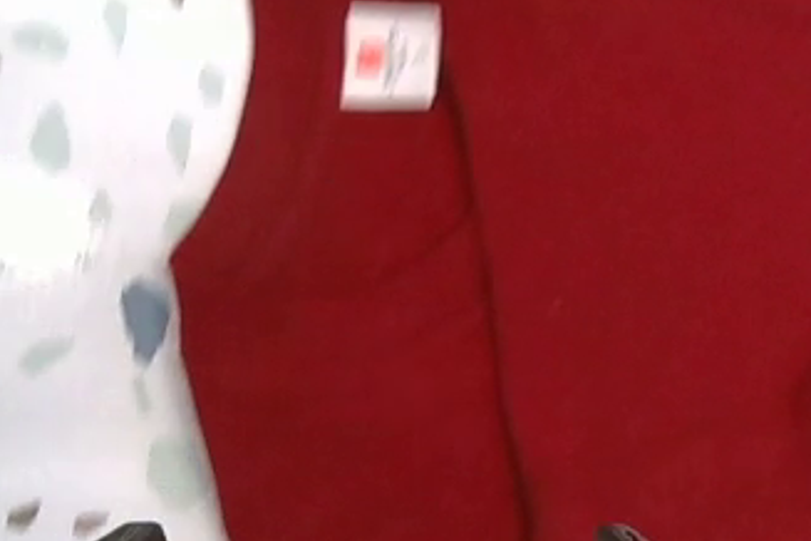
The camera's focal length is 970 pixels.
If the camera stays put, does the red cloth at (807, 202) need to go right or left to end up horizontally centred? left
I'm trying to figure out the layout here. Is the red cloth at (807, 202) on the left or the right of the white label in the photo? right
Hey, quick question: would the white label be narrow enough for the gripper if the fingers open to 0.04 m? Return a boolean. true
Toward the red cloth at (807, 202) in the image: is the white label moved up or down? down
